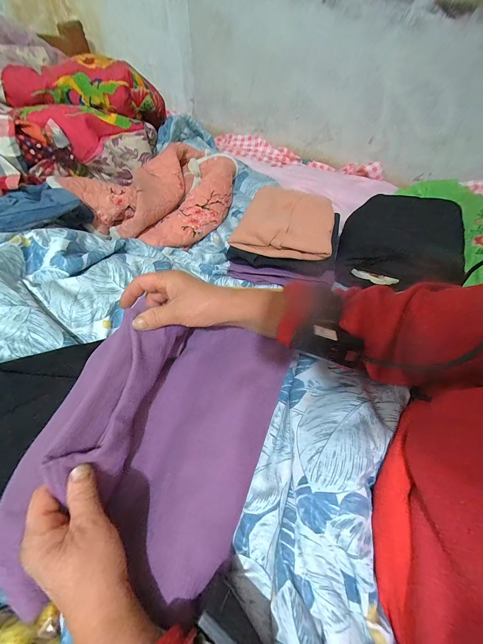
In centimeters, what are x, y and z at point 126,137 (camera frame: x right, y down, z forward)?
(-32.0, -51.4, 73.8)

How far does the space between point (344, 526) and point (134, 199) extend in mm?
762

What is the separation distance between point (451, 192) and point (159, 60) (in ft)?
3.841

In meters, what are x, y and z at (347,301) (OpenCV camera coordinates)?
(0.116, -0.023, 0.290)

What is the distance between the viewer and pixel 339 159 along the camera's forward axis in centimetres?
100.1

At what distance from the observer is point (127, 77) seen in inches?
27.81

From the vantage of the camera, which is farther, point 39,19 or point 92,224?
point 39,19

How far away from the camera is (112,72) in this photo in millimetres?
700

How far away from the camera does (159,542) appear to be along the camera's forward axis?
0.237m

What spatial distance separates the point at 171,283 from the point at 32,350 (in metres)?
0.286

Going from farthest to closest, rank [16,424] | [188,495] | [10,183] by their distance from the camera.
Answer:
1. [10,183]
2. [16,424]
3. [188,495]

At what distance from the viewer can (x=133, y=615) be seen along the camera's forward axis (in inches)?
7.64

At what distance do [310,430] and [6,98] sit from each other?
3.559 feet

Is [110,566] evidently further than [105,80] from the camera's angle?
No

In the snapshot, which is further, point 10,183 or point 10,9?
point 10,9

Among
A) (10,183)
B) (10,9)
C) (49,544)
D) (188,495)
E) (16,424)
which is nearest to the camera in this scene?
(49,544)

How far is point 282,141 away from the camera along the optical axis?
1.080 metres

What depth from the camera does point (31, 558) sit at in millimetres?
192

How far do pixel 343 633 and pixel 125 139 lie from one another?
1.014 metres

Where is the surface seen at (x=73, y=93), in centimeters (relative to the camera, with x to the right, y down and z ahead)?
(-44.0, -59.6, 69.2)

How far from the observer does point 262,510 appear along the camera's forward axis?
270mm

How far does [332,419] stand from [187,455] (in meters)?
0.164

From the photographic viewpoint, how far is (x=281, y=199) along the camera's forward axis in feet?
2.157
